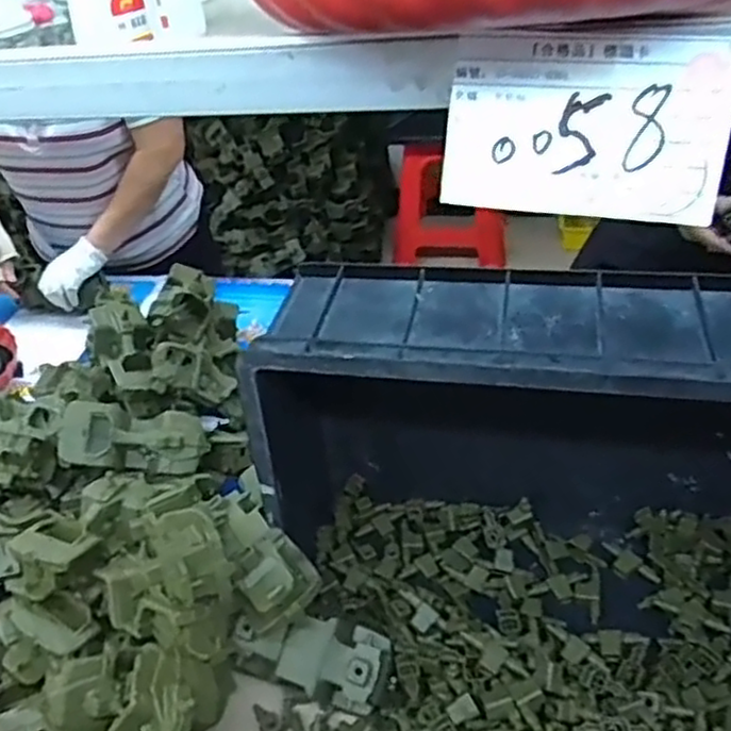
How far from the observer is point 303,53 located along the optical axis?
12.42 inches

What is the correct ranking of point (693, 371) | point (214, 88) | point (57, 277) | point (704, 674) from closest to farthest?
1. point (214, 88)
2. point (693, 371)
3. point (704, 674)
4. point (57, 277)

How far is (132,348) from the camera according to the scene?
1.060 meters

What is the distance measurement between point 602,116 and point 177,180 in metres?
1.291

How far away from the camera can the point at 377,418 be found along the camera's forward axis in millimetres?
870

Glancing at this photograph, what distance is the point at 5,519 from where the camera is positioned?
0.900 meters

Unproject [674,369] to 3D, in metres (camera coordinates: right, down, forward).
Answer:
(0.227, 0.003, 0.575)

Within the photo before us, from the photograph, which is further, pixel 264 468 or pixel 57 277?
pixel 57 277

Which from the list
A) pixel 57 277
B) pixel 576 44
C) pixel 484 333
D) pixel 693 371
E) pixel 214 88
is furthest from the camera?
pixel 57 277

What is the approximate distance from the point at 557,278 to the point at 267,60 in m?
0.452

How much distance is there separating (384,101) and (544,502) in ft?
2.224

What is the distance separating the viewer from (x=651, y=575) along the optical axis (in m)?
0.823

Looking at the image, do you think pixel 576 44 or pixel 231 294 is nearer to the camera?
pixel 576 44

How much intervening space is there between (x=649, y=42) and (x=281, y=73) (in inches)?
5.73

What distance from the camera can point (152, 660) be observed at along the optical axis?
63.9 cm

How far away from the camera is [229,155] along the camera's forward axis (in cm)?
254.7

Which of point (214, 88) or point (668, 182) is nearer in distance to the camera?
point (668, 182)

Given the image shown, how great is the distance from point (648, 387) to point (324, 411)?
388mm

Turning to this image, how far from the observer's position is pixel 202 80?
33.0cm

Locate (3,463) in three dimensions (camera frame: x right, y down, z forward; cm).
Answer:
(-42.6, 11.5, 87.0)

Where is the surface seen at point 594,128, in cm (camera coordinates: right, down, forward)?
(8.7, -9.1, 29.5)

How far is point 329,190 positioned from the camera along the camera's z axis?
2.632m

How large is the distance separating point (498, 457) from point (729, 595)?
26.6 cm
